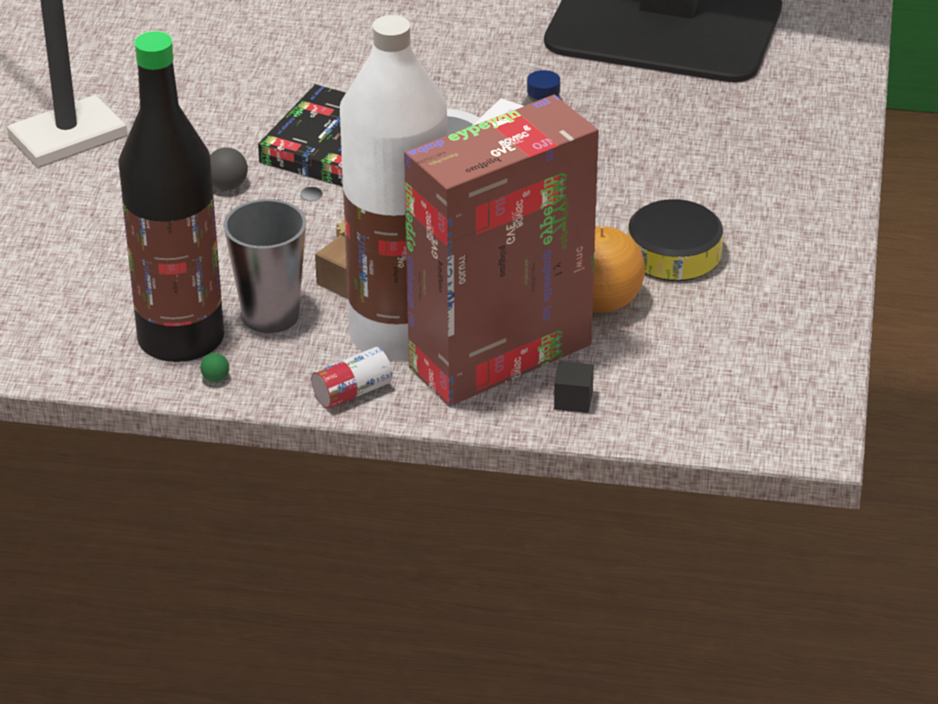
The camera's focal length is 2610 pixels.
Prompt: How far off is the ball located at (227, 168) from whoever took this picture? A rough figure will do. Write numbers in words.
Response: Eight feet.

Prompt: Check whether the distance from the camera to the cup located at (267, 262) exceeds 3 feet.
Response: Yes.

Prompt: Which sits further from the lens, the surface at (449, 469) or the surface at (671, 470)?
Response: The surface at (449, 469).

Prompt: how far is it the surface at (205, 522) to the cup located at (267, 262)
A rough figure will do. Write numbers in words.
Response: Three feet.

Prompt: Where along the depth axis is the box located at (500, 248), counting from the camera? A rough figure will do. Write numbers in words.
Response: Seven feet.

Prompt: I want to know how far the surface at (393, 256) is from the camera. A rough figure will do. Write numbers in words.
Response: Seven feet.

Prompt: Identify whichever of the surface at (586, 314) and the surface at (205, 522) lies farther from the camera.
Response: The surface at (205, 522).

